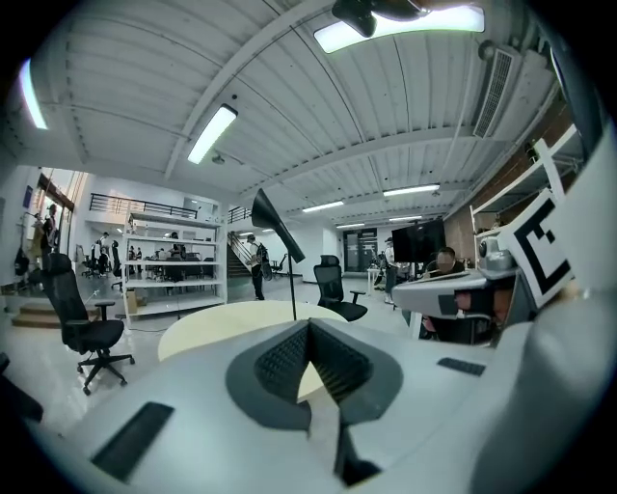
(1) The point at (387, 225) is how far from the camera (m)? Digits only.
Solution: 4.81
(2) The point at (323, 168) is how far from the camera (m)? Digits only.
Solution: 2.52
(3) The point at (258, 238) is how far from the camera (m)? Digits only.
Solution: 6.33
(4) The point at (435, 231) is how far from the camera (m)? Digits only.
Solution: 2.11
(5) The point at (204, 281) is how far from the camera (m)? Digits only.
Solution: 2.78
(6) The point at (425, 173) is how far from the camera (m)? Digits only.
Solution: 2.65
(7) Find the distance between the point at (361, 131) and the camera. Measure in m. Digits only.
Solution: 1.80
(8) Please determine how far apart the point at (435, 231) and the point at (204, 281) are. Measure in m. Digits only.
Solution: 4.67
